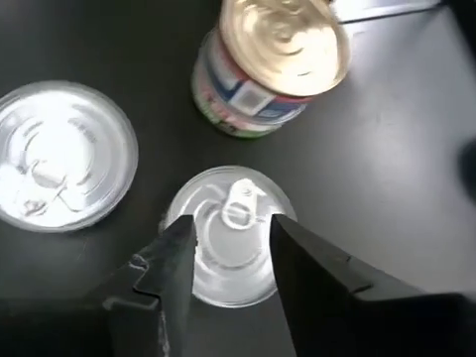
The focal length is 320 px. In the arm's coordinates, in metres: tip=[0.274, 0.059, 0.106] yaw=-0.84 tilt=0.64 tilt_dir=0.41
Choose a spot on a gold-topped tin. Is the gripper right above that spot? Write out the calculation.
Gold-topped tin: pixel (279, 59)
Where the gripper would land: (185, 242)
Offset right in the picture ≈ 0.042 m
Offset up in the picture ≈ 0.104 m
Picture right, in the arm's axes = (cos(yaw), sin(yaw)) = (cos(-0.84), sin(-0.84)) = (0.667, -0.745)
Picture up, in the arm's axes = (-sin(yaw), cos(yaw)) = (0.745, 0.667)
Move = offset right × picture right + offset up × picture up = 0.042 × (0.667, -0.745) + 0.104 × (0.745, 0.667) = (0.105, 0.038) m
Target = tip + move = (0.274, 0.059) + (0.105, 0.038) = (0.379, 0.097) m
Length of the move = √(0.105² + 0.038²) = 0.112 m
Lined up (within 0.02 m)? 0.112 ≥ 0.02, so no
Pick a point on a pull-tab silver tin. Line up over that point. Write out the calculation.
Pull-tab silver tin: pixel (230, 233)
Where the gripper would land: (185, 242)
Offset right in the picture ≈ 0.024 m
Offset up in the picture ≈ 0.006 m
Picture right, in the arm's axes = (cos(yaw), sin(yaw)) = (cos(-0.84), sin(-0.84)) = (0.667, -0.745)
Picture up, in the arm's axes = (-sin(yaw), cos(yaw)) = (0.745, 0.667)
Move = offset right × picture right + offset up × picture up = 0.024 × (0.667, -0.745) + 0.006 × (0.745, 0.667) = (0.020, -0.014) m
Target = tip + move = (0.274, 0.059) + (0.020, -0.014) = (0.294, 0.045) m
Length of the move = √(0.020² + (-0.014)²) = 0.024 m
Lined up before moving (within 0.02 m)? 0.024 ≥ 0.02, so no
